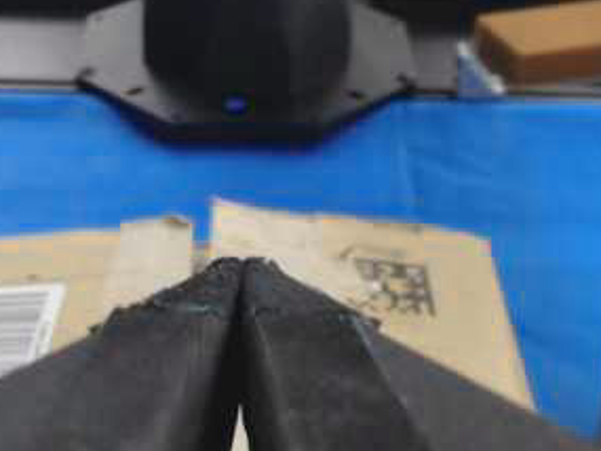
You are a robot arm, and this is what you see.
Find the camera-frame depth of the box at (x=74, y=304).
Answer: It's roughly 17.4 inches from the lens.
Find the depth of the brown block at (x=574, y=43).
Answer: It's roughly 33.5 inches from the lens.
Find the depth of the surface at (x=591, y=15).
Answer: It's roughly 34.9 inches from the lens.
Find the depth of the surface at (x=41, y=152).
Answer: It's roughly 30.2 inches from the lens.
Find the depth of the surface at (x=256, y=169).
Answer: It's roughly 29.6 inches from the lens.
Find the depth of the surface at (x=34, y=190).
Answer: It's roughly 28.8 inches from the lens.
